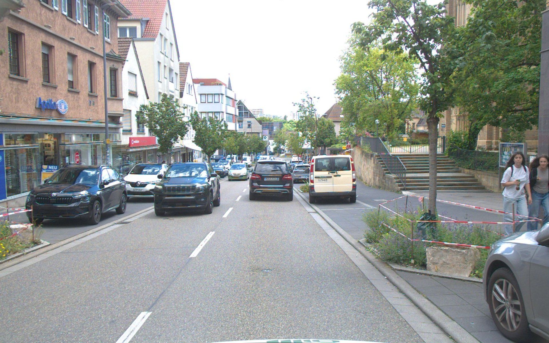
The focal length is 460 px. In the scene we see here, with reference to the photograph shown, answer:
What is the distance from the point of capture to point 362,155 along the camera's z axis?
36.8 metres

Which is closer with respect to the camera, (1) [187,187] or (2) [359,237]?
(2) [359,237]

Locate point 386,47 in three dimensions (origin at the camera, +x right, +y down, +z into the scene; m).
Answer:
(1.83, -1.97, 7.86)

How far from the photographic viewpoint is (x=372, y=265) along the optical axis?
7365 millimetres

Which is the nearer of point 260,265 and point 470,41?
point 260,265

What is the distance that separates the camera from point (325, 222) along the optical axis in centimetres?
1279

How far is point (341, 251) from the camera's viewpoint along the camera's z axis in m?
8.39

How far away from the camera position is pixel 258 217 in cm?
1357

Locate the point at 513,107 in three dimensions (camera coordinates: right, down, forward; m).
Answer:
(10.75, -2.68, 21.15)

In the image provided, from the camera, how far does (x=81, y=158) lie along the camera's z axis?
23.9 m

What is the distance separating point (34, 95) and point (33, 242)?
10733 millimetres

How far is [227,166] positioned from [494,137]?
30018mm

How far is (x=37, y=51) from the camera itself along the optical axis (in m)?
18.3

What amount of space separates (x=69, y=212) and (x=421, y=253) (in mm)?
8968

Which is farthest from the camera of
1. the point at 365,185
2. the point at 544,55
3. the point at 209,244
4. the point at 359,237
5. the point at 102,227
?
the point at 365,185

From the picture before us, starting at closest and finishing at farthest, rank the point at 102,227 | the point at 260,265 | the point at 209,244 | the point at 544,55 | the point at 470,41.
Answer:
the point at 260,265
the point at 470,41
the point at 209,244
the point at 544,55
the point at 102,227

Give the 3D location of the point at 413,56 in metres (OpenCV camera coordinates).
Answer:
(2.31, -1.85, 7.95)

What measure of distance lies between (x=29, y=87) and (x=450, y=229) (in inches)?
638

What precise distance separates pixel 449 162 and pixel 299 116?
905cm

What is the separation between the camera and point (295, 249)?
8655mm

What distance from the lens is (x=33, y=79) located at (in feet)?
58.9

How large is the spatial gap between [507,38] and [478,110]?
604 inches

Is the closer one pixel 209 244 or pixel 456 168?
pixel 209 244
